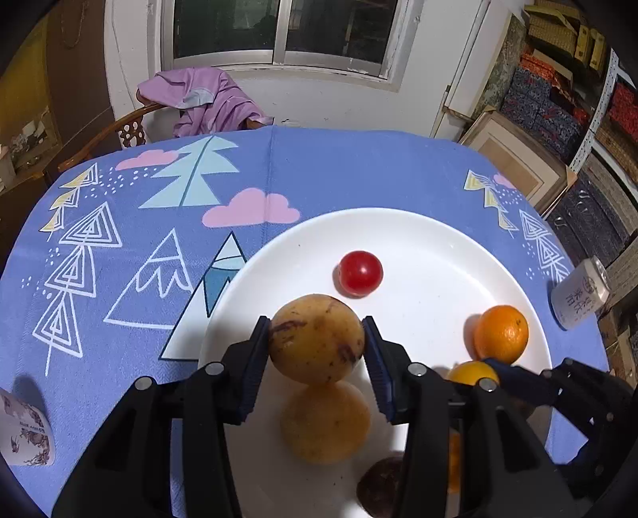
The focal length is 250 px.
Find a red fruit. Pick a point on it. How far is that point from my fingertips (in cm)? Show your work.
Where the fingertips would meet: pixel (315, 326), depth ≈ 13.1 cm
Red fruit: pixel (359, 268), depth ≈ 15.4 cm
Forward = object depth − fingertip depth = 15.4 − 13.1 = 2.3 cm
Right of the fingertips ≈ 2.8 cm
Down from the fingertips ≈ -3.1 cm
Total distance = √(forward² + right² + down²) = √(2.3² + 2.8² + (-3.1)²) = 4.8 cm
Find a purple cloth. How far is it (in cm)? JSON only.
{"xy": [215, 105], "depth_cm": 60.9}
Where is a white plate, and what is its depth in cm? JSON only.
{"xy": [442, 279], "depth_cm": 18.7}
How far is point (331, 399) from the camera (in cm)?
9.8
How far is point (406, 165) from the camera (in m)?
0.31
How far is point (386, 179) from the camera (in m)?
0.27
